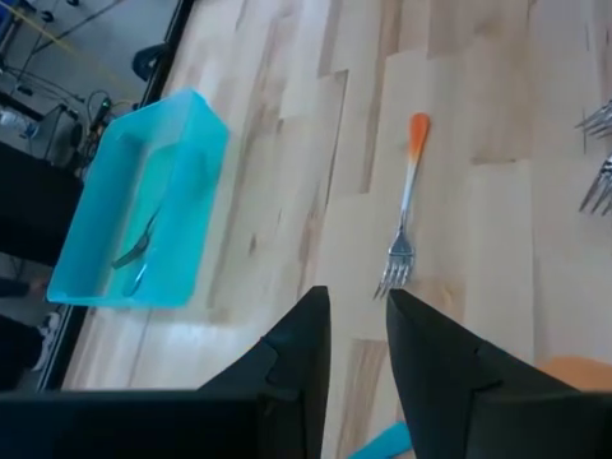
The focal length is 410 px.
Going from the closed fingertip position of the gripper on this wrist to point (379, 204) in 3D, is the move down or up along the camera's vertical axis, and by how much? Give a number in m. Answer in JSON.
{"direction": "up", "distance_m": 0.042}

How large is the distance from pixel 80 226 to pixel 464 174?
0.47 metres

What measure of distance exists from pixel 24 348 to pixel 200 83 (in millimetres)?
2342

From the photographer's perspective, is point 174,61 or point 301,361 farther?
point 174,61

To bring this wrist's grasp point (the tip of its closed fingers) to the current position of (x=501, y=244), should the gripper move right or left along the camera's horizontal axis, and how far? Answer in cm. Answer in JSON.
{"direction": "right", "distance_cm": 12.4}

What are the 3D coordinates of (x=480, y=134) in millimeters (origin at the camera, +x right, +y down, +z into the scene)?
(141, -77, 328)

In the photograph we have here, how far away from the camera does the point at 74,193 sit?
264.3cm

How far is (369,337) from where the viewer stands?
31.6 cm

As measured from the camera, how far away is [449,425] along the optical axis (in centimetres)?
6.4

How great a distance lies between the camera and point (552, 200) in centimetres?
27.7

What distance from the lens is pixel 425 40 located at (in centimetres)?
39.9

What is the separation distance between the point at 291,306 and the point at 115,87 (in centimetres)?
319.2

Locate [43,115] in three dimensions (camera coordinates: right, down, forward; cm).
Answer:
(-207.2, -90.3, 332.9)

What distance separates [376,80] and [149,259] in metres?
0.29

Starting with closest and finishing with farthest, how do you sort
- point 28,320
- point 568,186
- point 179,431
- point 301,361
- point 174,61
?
point 179,431 < point 301,361 < point 568,186 < point 174,61 < point 28,320

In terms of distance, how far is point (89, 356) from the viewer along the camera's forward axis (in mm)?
515

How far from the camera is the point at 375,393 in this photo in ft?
0.97

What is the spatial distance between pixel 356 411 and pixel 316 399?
0.850 ft

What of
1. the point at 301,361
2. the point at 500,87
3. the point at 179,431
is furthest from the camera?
the point at 500,87

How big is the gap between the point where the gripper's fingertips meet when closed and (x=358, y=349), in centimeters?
22.2

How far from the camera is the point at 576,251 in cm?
25.7

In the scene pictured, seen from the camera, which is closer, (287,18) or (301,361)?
(301,361)

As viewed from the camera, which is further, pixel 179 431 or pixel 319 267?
pixel 319 267

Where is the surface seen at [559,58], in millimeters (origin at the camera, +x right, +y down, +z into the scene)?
(198, -134, 313)

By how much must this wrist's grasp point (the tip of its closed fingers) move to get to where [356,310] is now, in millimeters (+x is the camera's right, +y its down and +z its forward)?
(27, 45, 223)

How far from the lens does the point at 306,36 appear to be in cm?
51.1
